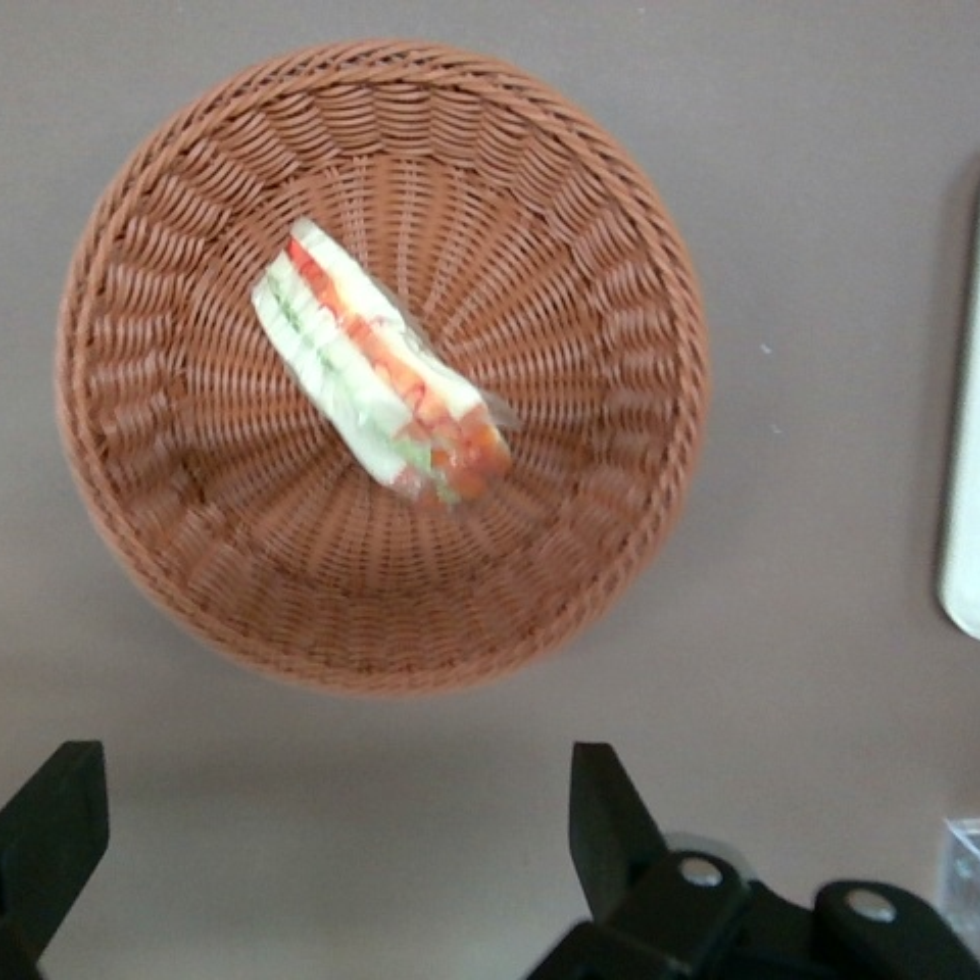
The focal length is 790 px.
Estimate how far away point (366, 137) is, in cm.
36.0
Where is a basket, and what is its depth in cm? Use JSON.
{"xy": [174, 552], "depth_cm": 39.2}
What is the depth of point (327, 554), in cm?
42.1
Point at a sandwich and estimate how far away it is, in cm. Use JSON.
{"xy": [376, 390], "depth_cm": 29.5}
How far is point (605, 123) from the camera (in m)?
0.38
